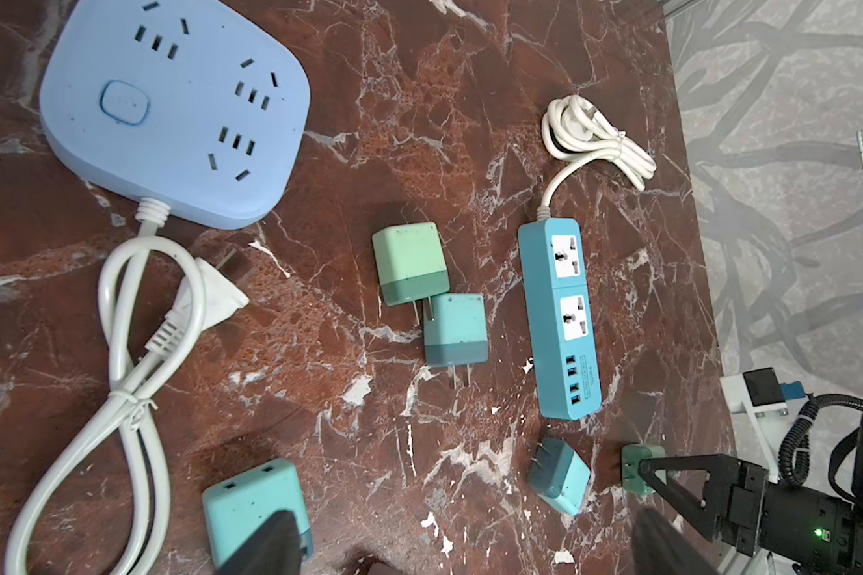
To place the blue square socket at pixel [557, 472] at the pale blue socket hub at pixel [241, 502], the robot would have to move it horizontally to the left in the image.
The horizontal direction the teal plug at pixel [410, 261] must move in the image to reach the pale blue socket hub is left.
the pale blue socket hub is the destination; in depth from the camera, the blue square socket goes closer
